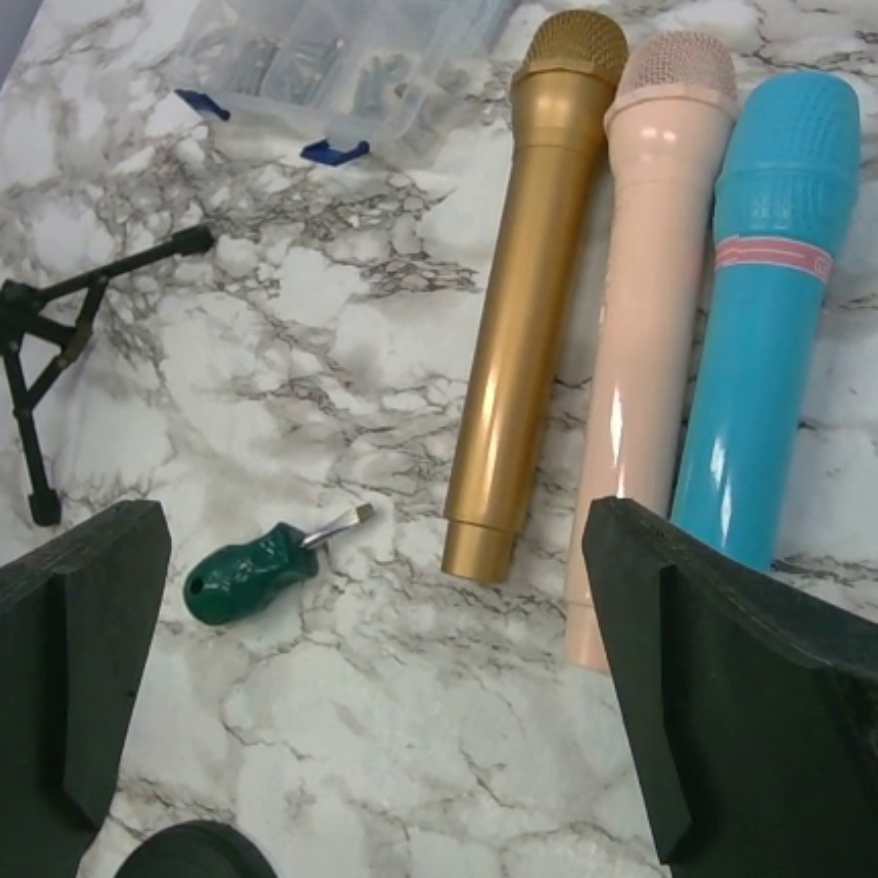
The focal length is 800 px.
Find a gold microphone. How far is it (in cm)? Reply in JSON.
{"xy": [562, 86], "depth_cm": 31.6}
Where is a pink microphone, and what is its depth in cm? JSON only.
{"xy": [672, 113], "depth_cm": 28.3}
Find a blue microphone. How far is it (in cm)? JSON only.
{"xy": [791, 174], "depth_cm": 25.6}
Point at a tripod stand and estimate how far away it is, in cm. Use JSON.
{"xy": [9, 311], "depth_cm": 45.4}
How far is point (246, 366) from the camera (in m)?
0.428
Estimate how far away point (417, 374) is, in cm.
36.7
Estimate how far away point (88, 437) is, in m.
0.485
